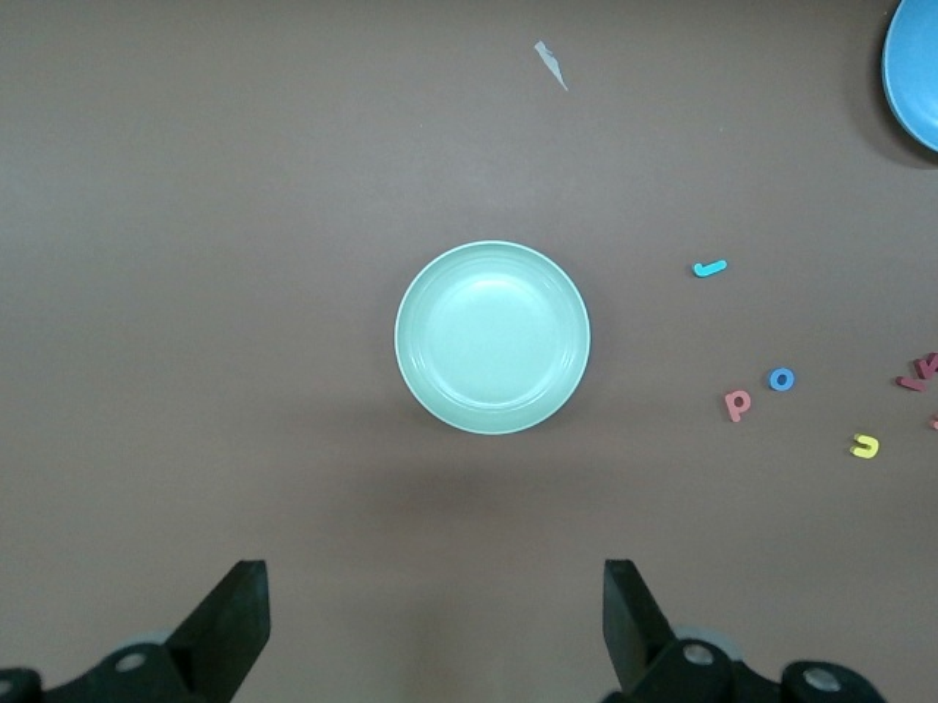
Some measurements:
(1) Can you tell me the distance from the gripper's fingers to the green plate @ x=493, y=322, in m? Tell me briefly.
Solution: Distance from the fingertips to the green plate: 0.442 m.
